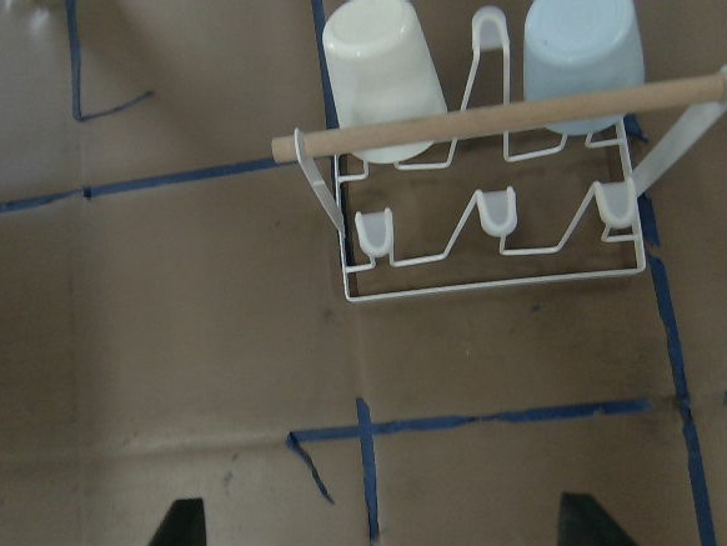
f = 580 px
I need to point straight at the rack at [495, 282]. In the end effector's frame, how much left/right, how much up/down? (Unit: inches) right: 4.5 and up: 1.5
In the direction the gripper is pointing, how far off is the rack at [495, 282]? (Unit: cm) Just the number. 30.6
